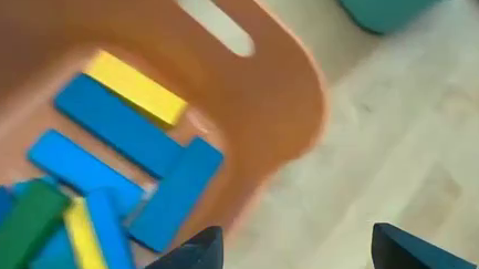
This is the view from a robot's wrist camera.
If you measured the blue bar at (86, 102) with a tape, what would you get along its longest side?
8.9 centimeters
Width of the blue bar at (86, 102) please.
3.1 centimeters
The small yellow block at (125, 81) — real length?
7.3 centimeters
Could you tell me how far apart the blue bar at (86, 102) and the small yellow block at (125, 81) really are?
3.2 centimeters
